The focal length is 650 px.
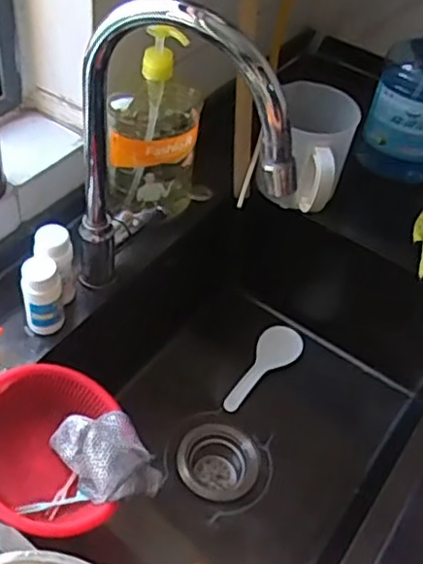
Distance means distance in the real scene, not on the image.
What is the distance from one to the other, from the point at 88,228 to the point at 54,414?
0.670 feet

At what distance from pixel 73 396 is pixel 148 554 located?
67.0 centimetres

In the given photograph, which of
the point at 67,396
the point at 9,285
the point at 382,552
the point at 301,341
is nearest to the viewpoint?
the point at 382,552

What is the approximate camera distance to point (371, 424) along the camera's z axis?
942 mm

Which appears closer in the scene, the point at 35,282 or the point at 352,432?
the point at 35,282

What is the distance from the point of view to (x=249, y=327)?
3.493 ft

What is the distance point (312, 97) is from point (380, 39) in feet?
1.215

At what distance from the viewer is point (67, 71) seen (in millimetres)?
777

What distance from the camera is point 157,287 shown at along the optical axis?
1.019 m

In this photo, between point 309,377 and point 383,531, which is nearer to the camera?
point 383,531

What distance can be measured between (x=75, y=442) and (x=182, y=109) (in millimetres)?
444

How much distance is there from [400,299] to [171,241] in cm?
32.5

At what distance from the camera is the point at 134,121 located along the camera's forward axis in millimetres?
743

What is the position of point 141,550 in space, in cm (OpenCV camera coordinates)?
(-13.5, 49.9, 125.0)

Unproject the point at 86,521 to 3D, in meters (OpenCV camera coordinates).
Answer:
(-0.118, 0.223, 0.619)

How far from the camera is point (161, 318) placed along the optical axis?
1057 millimetres

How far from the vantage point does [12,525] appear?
0.583m

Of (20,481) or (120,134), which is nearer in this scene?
(20,481)

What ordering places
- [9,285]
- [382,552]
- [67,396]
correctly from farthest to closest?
[9,285], [67,396], [382,552]

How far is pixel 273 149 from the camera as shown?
0.536 metres

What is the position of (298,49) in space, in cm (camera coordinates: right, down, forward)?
(15.9, -42.9, 118.7)

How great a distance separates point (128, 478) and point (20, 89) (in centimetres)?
50.3

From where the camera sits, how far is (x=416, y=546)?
623mm
